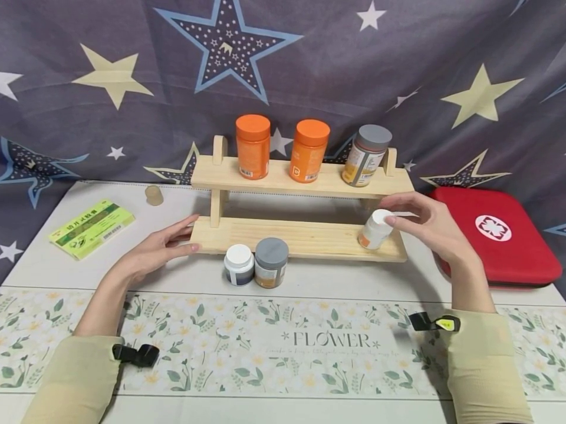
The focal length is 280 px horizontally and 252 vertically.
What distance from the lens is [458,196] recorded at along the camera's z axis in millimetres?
630

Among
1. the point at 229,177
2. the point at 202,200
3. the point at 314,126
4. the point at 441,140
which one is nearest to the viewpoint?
the point at 314,126

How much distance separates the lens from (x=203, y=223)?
1.742ft

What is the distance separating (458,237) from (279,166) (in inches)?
12.16

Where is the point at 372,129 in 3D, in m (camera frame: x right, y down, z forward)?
(0.137, -0.140, 0.434)

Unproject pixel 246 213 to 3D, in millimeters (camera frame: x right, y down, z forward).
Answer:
(-80, 5, 635)

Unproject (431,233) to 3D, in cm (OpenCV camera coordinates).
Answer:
(21.6, 3.4, 41.3)

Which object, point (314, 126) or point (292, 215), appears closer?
point (314, 126)

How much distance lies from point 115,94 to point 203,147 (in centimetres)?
17.2

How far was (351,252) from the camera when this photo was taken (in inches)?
20.38

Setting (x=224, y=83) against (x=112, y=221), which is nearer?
(x=224, y=83)

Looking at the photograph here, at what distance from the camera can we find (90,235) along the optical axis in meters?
0.52

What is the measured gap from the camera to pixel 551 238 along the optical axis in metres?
0.57

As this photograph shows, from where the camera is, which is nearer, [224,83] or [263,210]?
[224,83]

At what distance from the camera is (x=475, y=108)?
1.583 ft

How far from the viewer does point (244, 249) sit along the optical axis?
453 millimetres

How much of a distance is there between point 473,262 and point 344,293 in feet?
0.69

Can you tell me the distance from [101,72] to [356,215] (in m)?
0.55

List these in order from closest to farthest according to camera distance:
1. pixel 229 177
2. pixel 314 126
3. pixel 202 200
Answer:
1. pixel 314 126
2. pixel 229 177
3. pixel 202 200

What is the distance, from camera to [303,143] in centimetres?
43.4

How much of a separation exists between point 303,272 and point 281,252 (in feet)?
0.39

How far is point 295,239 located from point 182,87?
34.7cm

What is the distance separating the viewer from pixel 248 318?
46.6 centimetres
